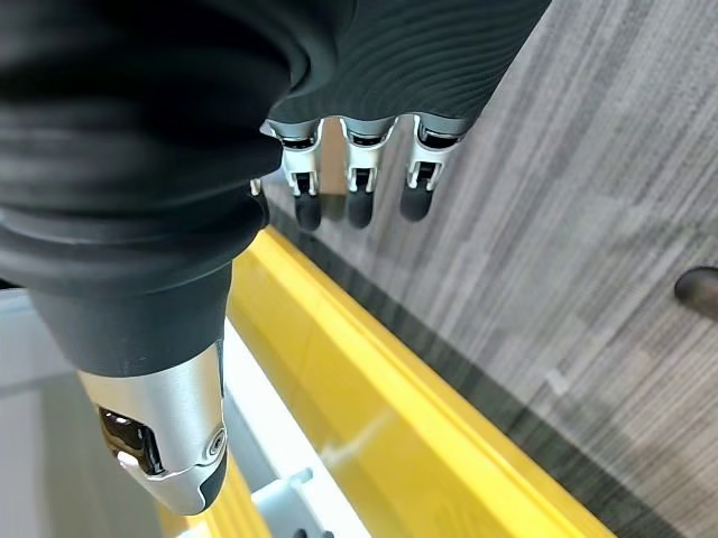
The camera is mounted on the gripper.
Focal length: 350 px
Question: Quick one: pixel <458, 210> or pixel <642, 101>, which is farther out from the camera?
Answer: pixel <458, 210>

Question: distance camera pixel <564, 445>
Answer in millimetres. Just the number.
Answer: 627

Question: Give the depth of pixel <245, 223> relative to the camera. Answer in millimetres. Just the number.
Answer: 65

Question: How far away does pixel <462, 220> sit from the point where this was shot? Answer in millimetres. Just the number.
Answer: 671

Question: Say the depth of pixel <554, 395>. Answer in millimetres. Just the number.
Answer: 621

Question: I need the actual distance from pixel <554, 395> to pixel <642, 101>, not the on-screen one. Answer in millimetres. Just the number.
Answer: 460

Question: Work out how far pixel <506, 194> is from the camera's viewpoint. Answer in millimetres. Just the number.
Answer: 602

